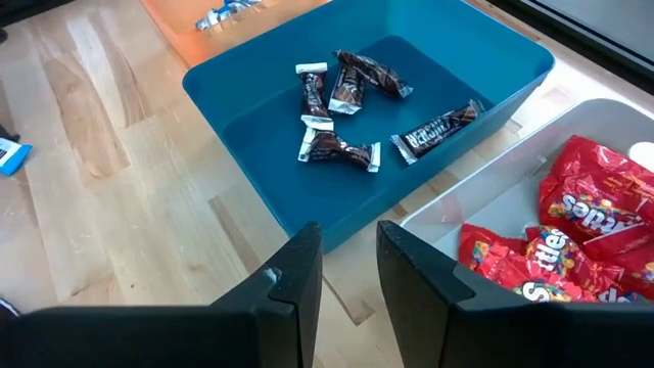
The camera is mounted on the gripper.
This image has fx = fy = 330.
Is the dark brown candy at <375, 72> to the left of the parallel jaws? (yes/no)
no
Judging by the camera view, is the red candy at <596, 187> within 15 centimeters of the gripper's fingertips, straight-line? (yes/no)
no
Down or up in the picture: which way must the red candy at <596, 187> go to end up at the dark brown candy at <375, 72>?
up
